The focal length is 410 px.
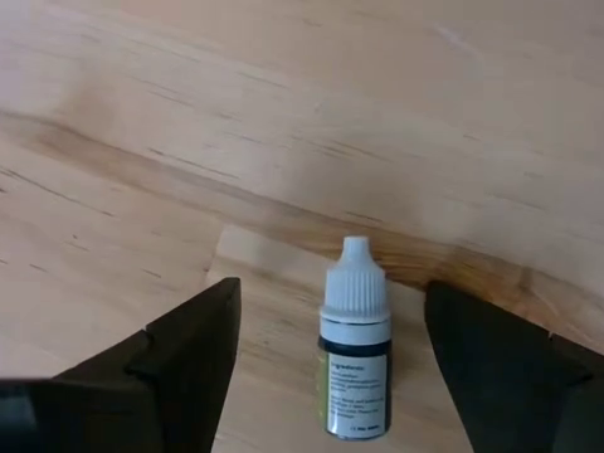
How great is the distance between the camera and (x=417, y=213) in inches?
4.51

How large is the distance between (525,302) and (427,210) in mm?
37

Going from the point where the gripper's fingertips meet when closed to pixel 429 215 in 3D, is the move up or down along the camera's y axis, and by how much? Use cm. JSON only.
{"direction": "up", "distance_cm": 2.3}

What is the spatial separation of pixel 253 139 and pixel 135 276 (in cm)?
5.6

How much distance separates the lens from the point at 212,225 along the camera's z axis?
12.3 cm

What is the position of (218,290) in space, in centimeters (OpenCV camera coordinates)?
(-1.9, 1.5, 9.5)

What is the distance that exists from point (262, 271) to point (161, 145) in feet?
0.16

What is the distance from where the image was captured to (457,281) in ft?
0.37

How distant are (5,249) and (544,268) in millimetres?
166

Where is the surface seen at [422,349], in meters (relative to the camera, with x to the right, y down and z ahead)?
(0.034, 0.035, 0.115)

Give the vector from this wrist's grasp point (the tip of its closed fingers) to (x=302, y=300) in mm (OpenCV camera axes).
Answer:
(-11, 1, 10)

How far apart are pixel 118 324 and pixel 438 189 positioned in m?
0.10

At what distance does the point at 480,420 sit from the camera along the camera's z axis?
0.08m

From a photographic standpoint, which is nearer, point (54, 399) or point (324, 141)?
point (54, 399)

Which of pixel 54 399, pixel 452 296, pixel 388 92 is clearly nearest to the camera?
pixel 54 399

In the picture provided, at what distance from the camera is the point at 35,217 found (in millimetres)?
132

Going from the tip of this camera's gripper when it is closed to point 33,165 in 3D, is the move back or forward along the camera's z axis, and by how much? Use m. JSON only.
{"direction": "forward", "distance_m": 0.022}

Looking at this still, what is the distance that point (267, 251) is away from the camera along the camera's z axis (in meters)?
0.12

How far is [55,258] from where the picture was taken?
5.15 inches

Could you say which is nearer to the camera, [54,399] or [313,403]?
[54,399]

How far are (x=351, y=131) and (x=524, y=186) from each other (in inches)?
1.96

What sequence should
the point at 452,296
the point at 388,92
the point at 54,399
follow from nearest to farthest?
the point at 54,399
the point at 452,296
the point at 388,92

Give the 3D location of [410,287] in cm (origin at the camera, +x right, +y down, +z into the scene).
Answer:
(3.1, 1.7, 11.5)

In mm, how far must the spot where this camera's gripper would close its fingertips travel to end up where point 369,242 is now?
19

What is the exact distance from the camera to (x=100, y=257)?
0.422ft

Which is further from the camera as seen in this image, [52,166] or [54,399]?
[52,166]

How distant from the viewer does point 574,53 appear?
108mm
